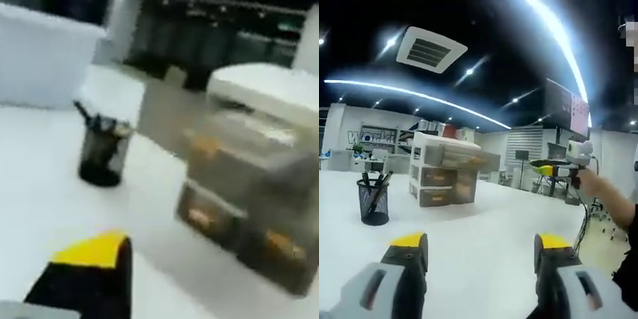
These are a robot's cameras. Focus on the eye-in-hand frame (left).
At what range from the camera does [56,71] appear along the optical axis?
2.669ft

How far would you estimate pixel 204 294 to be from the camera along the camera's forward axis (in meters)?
0.34

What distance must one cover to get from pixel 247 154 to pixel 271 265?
19.0 centimetres

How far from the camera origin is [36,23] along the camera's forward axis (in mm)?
702

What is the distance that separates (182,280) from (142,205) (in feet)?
0.58

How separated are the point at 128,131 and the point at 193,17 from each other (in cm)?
566.4

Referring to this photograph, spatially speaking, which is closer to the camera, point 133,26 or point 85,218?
point 85,218

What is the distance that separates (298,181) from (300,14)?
533.4 cm

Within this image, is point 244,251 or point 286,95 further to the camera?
point 244,251

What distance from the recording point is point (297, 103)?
0.32m

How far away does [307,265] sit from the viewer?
0.33m

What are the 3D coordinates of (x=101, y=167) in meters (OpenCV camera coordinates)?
(-0.097, 0.016, 0.529)

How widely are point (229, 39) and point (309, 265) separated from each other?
5.50 m

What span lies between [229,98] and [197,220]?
0.583 feet

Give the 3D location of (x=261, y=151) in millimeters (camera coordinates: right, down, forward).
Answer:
(80, -6, 245)

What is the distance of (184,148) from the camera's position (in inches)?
12.45

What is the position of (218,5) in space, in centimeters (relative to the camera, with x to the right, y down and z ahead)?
(100.6, -277.7, 522.4)

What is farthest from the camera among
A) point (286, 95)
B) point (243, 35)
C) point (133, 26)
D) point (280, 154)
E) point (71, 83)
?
point (133, 26)

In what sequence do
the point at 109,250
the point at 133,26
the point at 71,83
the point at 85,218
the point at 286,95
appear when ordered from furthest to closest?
the point at 133,26, the point at 71,83, the point at 85,218, the point at 286,95, the point at 109,250

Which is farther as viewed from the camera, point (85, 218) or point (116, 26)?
point (116, 26)

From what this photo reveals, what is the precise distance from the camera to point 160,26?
5913 millimetres

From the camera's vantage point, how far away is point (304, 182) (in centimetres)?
32.4

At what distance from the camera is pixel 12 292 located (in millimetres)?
273
